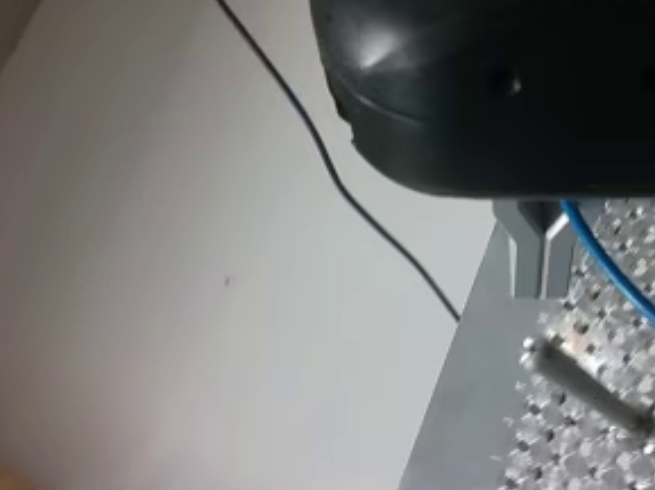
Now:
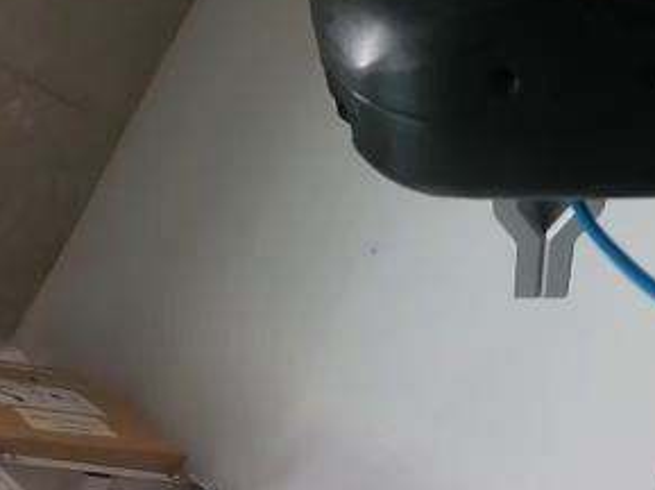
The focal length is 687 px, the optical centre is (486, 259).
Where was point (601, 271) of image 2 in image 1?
[438, 304]
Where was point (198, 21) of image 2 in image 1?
[41, 31]
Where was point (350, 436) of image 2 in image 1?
[205, 465]
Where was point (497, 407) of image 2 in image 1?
[345, 432]
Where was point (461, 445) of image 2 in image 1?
[312, 470]
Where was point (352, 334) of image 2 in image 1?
[206, 365]
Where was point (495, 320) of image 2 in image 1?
[343, 351]
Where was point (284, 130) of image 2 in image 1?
[134, 154]
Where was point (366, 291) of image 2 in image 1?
[220, 322]
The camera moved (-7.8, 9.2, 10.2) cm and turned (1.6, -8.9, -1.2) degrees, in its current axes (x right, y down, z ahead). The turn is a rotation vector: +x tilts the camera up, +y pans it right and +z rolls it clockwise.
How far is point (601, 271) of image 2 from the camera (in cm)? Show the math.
In image 1: (438, 304)
Lens distortion: small
Corrected for the turn = (438, 304) rotated by (-1.6, 8.9, 1.2) degrees = (544, 324)
Disparity in x = 544 - 601 = -57 px
Pixels from centre = 544 - 486 = 58 px
Depth = (focal length * move right - pixels from centre * move ahead) / disparity = (687 * (-7.8) - 58 * 10.2) / (-57) = (-5358.6 - 591.6) / (-57) = -5950.2 / (-57) = 104.4 cm
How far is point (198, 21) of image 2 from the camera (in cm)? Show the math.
In image 1: (41, 31)
Lens distortion: small
Corrected for the turn = (41, 31) rotated by (-1.6, 8.9, 1.2) degrees = (187, 62)
Disparity in y = 62 - 21 = 41 px
Pixels from centre = 62 - 259 = -197 px
Depth = (focal length * move down - pixels from centre * move ahead) / disparity = (687 * 9.2 - (-197) * 10.2) / 41 = (6320.4 - (-2009.4)) / 41 = 8329.8 / 41 = 203.2 cm
